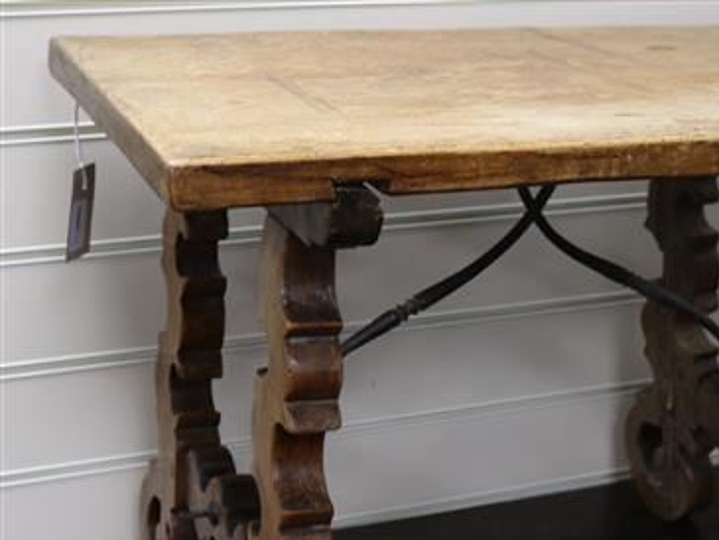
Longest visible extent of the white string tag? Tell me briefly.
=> The object referred to as the white string tag is roughly 0.11 m long.
